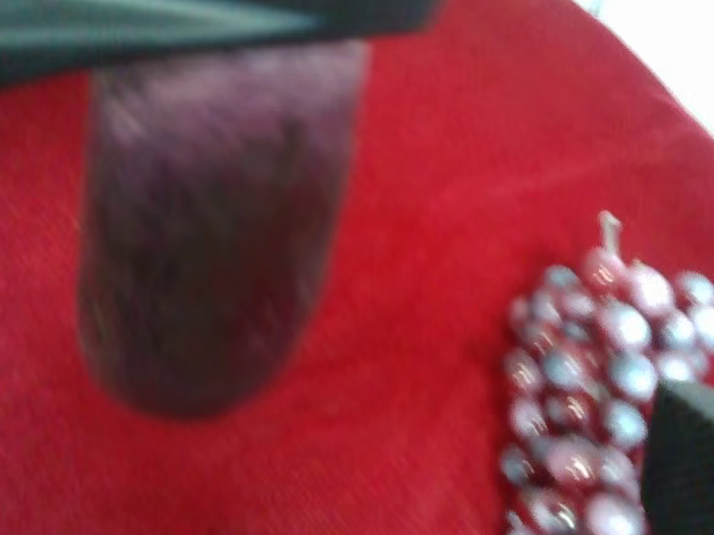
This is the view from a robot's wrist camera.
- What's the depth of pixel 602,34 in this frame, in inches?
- 19.7 in.
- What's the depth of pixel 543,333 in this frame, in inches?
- 13.7 in.
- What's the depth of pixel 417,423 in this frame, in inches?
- 14.3 in.
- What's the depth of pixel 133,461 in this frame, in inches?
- 13.8 in.
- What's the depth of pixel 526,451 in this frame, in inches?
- 13.6 in.
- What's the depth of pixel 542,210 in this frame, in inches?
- 16.9 in.
